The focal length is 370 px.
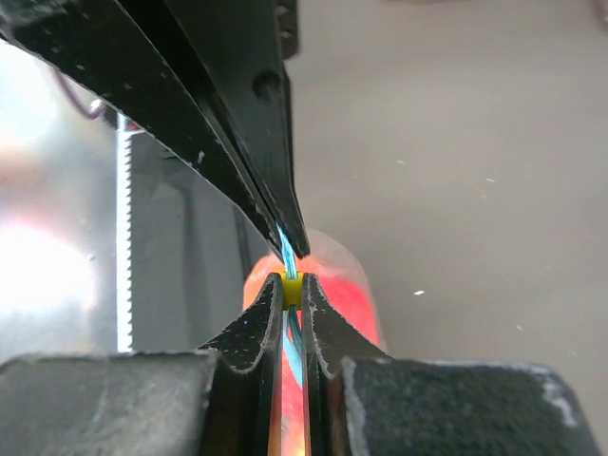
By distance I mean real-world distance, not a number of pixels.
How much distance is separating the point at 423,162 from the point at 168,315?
11.87 inches

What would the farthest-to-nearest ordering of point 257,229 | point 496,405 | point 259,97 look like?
1. point 257,229
2. point 259,97
3. point 496,405

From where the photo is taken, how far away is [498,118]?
0.407 m

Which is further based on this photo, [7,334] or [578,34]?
[578,34]

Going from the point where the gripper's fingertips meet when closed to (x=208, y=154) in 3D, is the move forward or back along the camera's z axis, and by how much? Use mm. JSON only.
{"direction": "back", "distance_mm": 38}

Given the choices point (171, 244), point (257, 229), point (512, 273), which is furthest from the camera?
point (171, 244)

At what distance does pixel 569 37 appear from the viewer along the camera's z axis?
0.440m

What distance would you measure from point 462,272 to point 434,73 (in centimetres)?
24.3

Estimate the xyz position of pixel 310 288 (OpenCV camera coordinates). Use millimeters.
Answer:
(2, 19, 125)

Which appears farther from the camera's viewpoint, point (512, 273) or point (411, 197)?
point (411, 197)

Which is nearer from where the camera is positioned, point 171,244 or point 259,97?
point 259,97

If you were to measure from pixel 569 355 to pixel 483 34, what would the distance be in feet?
1.234

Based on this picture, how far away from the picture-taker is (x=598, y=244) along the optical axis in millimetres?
345

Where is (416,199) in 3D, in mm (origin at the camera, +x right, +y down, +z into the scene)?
(115, -32, 380)

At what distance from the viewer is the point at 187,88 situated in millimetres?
92

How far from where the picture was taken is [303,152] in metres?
0.414

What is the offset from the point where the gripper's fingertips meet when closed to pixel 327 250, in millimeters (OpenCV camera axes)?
(26, -2, 215)

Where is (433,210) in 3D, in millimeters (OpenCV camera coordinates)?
(131, -21, 374)

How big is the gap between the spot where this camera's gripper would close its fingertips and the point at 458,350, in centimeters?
23.8

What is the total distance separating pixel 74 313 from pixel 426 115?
0.425 meters

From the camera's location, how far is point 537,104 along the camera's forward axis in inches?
16.11

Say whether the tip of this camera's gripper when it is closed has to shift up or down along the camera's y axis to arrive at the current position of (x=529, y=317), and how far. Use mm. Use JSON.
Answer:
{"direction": "down", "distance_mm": 57}

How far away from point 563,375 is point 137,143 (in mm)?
486

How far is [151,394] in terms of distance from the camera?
3.1 cm

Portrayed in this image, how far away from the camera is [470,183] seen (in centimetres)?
38.1

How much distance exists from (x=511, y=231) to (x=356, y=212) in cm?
15.0

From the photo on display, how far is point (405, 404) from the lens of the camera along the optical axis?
3.1 centimetres
